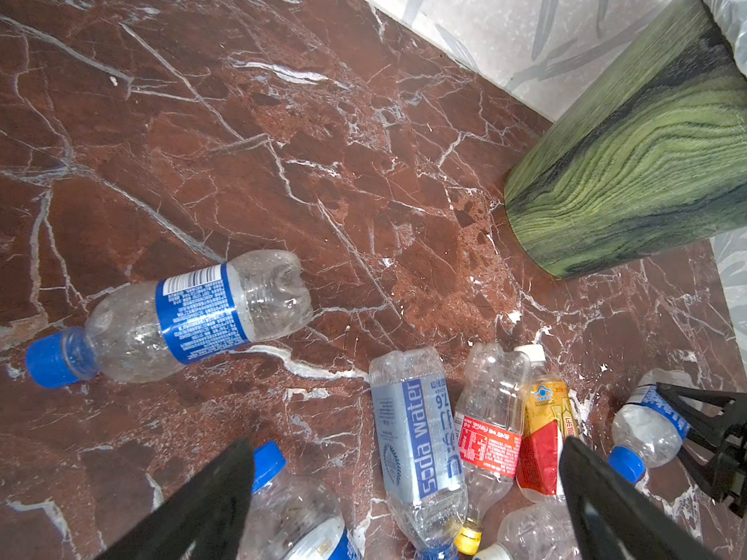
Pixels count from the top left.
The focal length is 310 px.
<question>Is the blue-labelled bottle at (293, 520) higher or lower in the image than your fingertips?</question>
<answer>In the image, the blue-labelled bottle at (293, 520) appears lower than the fingertips.</answer>
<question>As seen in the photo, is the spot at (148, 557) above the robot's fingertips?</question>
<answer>No.</answer>
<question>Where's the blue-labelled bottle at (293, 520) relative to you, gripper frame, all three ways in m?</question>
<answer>To get to the blue-labelled bottle at (293, 520): 0.078 m left, 0.157 m down and 0.068 m forward.</answer>
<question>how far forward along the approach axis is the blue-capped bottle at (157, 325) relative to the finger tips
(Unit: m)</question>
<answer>It's 0.097 m.</answer>
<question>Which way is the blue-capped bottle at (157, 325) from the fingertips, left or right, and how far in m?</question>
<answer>Roughly 0.147 m left.</answer>
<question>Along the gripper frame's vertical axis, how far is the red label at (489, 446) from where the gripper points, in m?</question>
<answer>The up/down move of the end effector in its own frame that lines it up with the red label at (489, 446) is 0.143 m down.</answer>
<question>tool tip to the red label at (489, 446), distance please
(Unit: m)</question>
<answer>Distance is 0.195 m.</answer>
